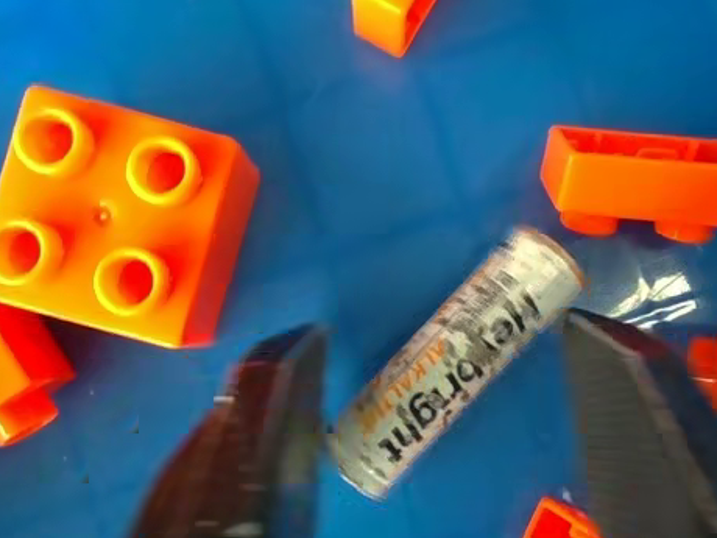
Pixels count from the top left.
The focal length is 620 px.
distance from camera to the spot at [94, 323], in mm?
It's roughly 83 mm from the lens.
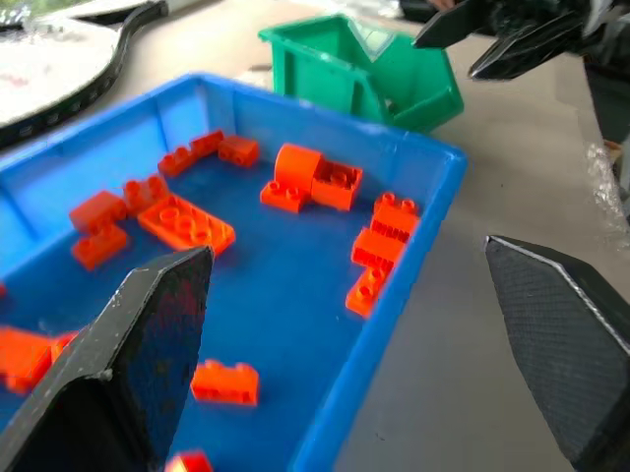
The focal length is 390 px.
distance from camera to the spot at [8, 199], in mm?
It's roughly 212 mm from the lens.
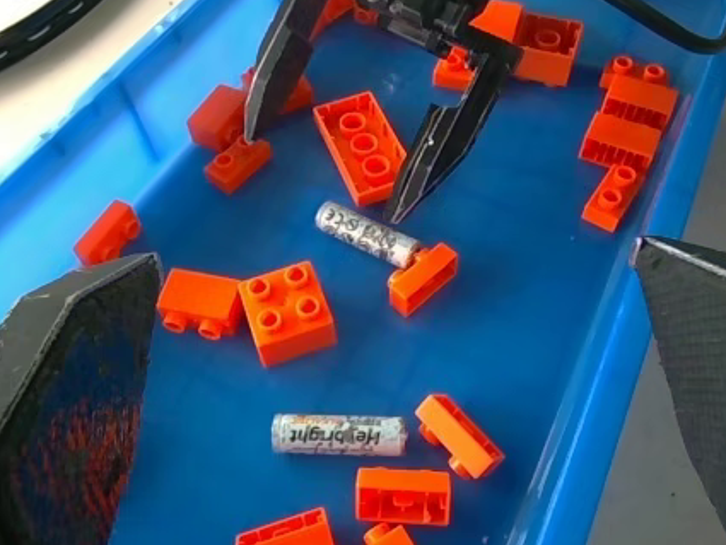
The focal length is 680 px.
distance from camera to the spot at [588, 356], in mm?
It's roughly 245 mm from the lens.
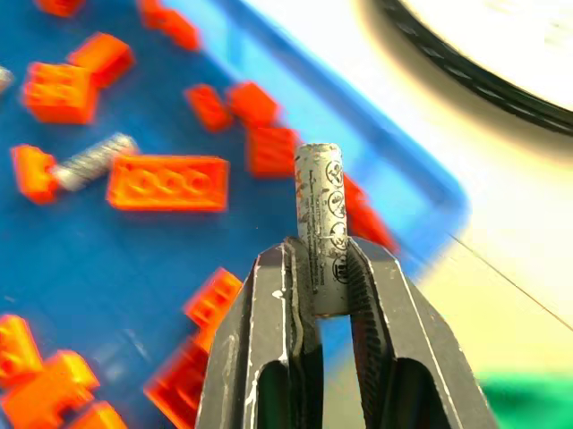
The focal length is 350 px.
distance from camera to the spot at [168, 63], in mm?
It's roughly 244 mm from the lens.
